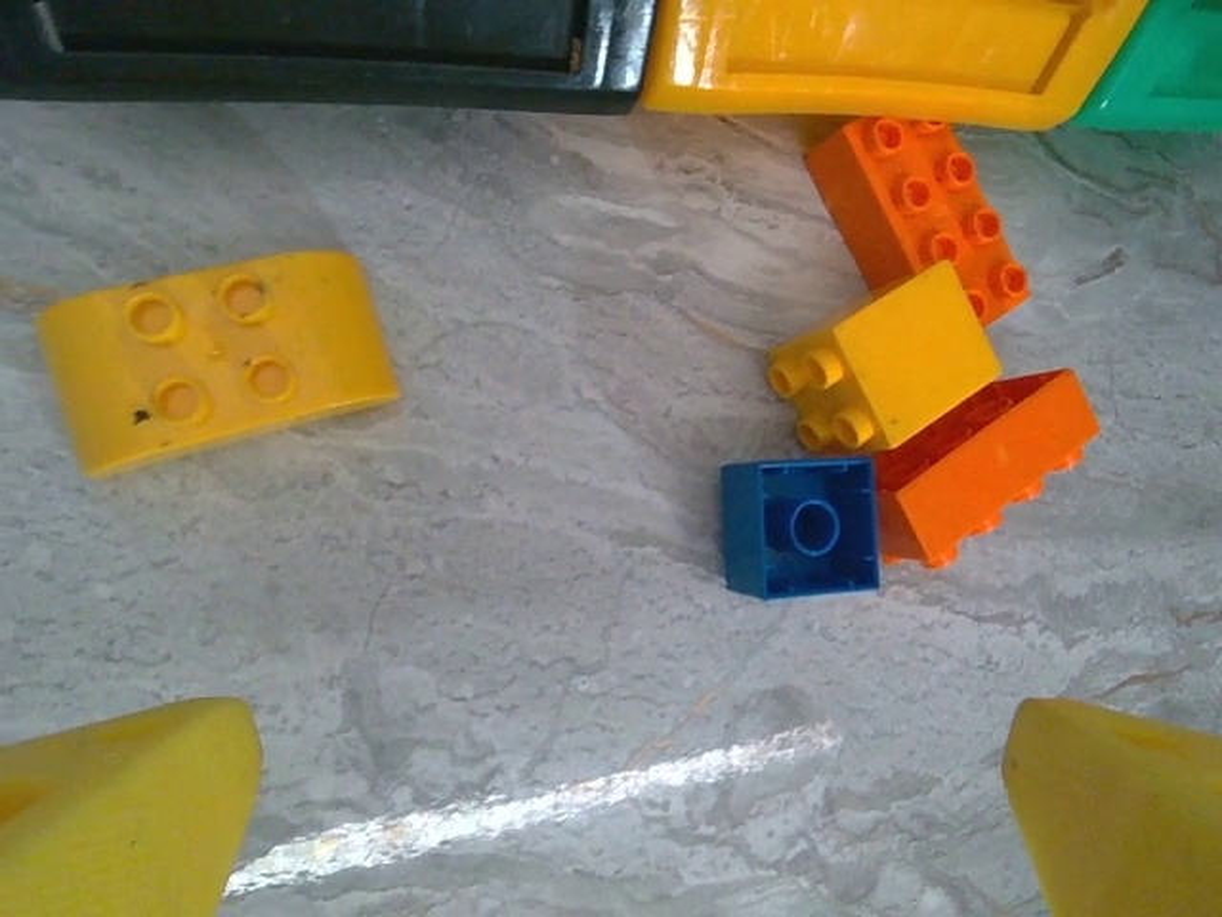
Would you mind estimating how wide the yellow lego near (896, 362) is, in centimeters?
Answer: 3.2 cm
Please, the length of the yellow lego near (896, 362), in centimeters?
Answer: 4.8 cm
Distance from the yellow lego near (896, 362) to the blue lego near (802, 530), in centimeters?
Answer: 4.5 cm
What's the blue lego near (802, 530)'s width, in centimeters?
Answer: 3.7 cm
